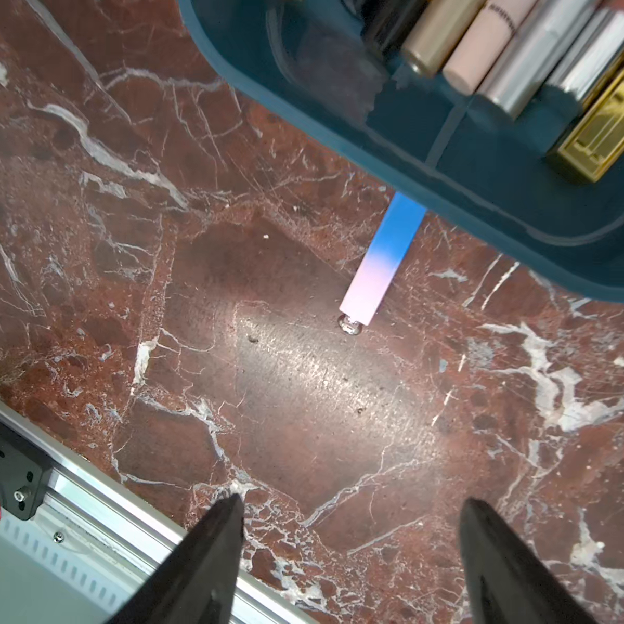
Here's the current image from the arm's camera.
What distance is the marble seen at x=115, y=239 from the robot's fingertips? (in mm) A rough figure will do.
242
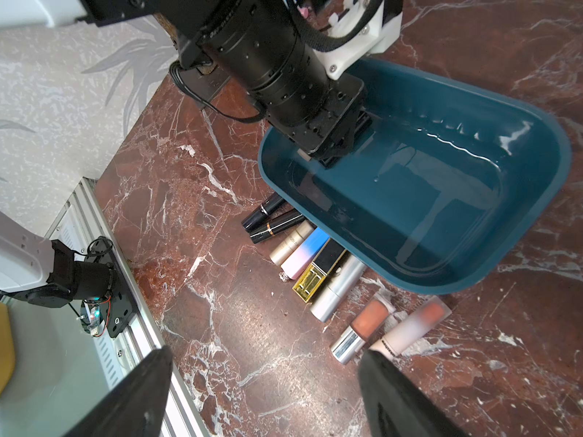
What distance is the white screwed bracket seen at x=376, y=37 from the robot's fingertips? (in mm) A rough figure will do.
251
